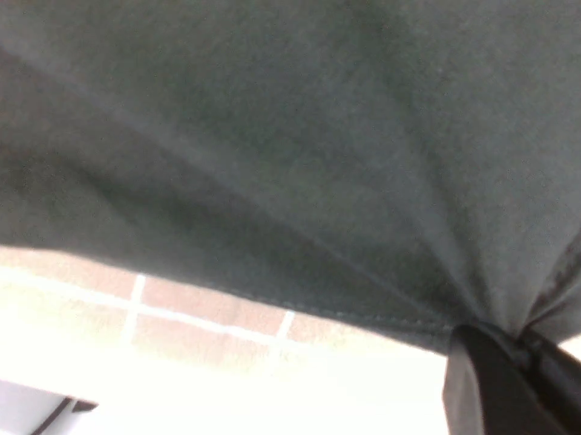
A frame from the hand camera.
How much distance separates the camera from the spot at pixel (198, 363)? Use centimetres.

18.0 cm

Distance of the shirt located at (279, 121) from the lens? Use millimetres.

129 mm

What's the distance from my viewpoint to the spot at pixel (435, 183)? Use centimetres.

12.8 cm

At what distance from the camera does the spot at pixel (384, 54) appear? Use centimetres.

12.4 cm

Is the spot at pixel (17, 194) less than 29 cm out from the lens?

yep

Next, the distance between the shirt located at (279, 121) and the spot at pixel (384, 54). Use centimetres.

2.8 cm

